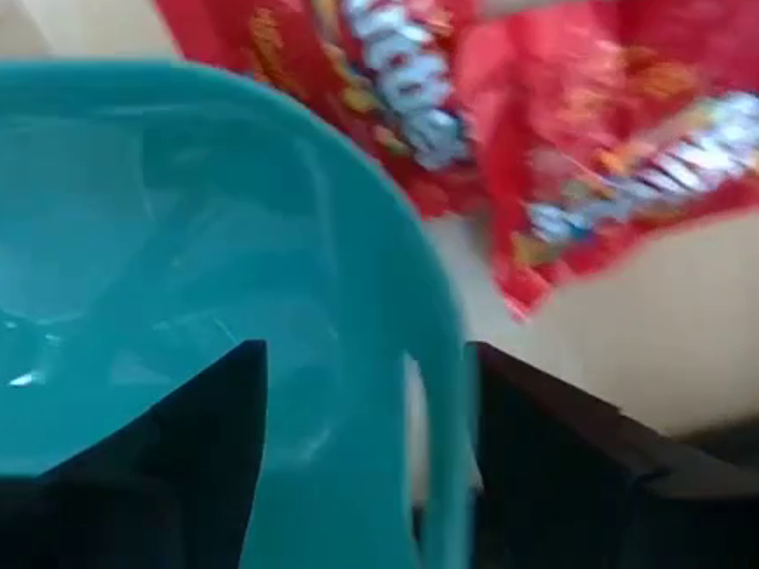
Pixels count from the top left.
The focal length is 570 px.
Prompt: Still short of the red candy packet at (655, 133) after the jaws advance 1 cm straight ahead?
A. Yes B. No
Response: A.

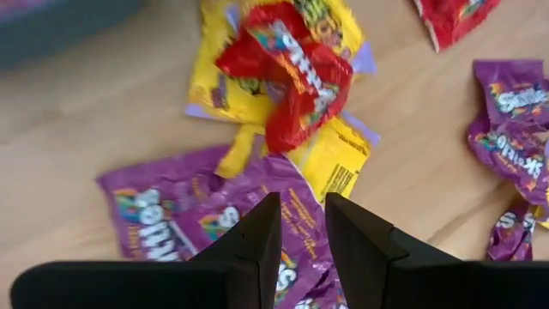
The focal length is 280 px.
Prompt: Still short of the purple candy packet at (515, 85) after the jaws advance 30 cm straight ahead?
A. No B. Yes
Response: A.

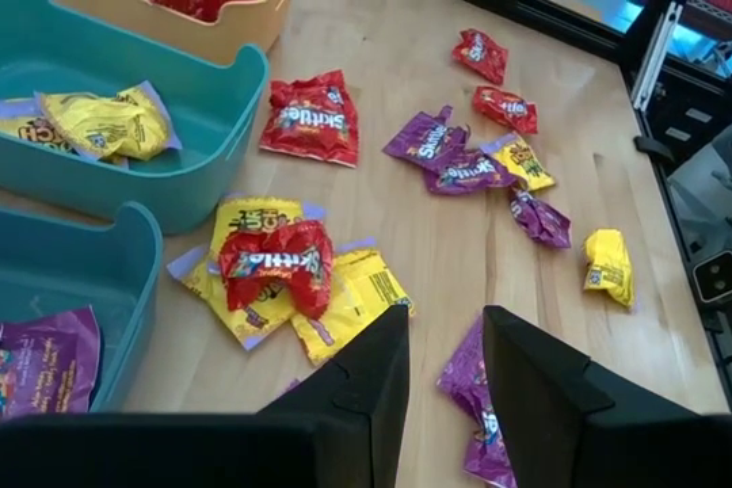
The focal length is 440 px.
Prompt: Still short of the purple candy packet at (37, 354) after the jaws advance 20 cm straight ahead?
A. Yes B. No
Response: B.

